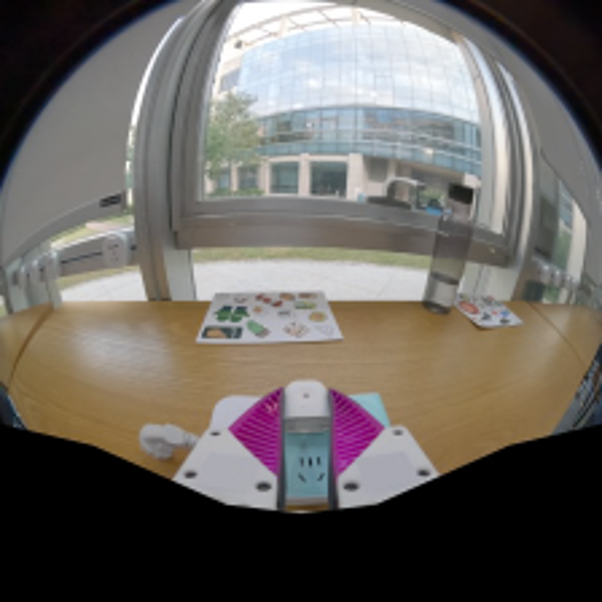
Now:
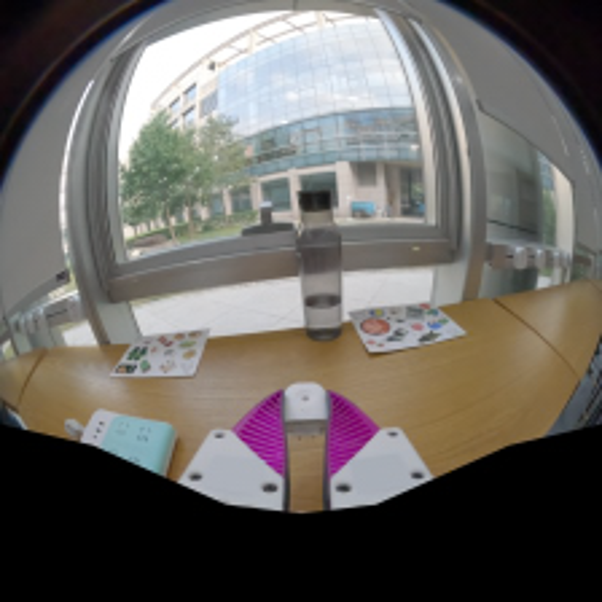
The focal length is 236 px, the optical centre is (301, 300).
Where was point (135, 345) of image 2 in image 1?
[222, 303]
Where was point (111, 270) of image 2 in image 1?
[188, 207]
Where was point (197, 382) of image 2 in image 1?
[352, 347]
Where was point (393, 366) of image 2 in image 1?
[496, 338]
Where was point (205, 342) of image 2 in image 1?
[328, 305]
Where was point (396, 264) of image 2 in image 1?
[476, 259]
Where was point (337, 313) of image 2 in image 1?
[453, 293]
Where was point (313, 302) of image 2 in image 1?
[443, 277]
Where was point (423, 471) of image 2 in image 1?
on the gripper
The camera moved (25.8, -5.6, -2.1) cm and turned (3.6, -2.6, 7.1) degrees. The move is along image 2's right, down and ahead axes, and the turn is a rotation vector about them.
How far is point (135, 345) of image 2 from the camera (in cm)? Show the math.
Match in image 1: (222, 303)
Lens distortion: too large to triangulate
Depth by eye ≈ 43.3 cm
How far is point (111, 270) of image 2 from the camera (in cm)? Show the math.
Match in image 1: (188, 207)
Lens distortion: too large to triangulate
Depth by eye ≈ 44.7 cm
